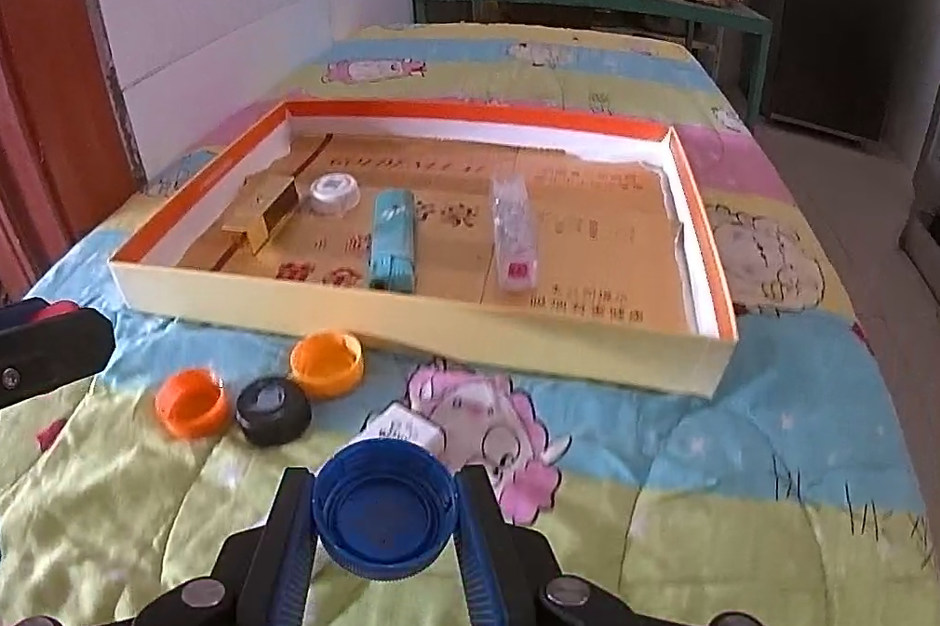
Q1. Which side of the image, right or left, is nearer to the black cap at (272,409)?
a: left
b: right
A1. a

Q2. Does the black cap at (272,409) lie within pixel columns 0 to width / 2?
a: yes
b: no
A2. a

